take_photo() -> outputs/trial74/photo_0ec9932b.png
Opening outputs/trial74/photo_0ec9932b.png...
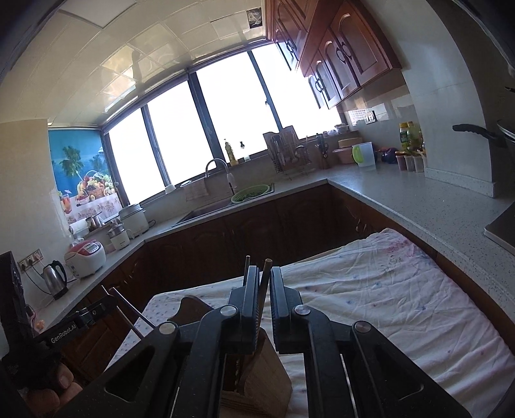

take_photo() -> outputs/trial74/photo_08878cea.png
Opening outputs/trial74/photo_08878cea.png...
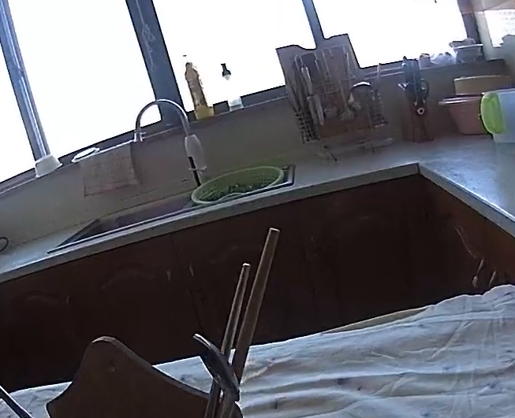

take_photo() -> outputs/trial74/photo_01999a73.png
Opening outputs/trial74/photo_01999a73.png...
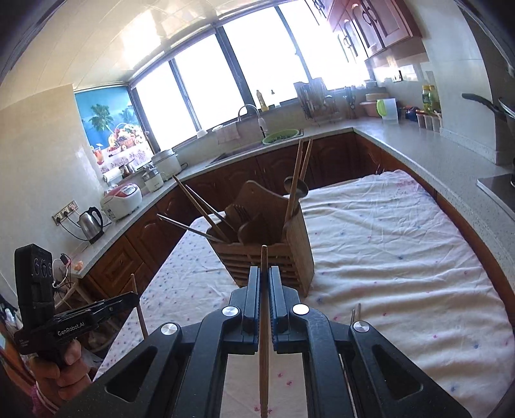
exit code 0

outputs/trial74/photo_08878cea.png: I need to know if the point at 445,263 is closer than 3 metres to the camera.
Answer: yes
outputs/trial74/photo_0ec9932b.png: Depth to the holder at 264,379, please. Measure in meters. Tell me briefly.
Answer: Roughly 0.14 metres.
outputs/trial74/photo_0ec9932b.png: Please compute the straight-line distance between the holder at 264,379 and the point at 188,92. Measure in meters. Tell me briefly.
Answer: roughly 2.31 metres
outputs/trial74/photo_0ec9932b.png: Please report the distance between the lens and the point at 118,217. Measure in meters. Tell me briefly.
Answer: Its depth is about 1.77 metres.
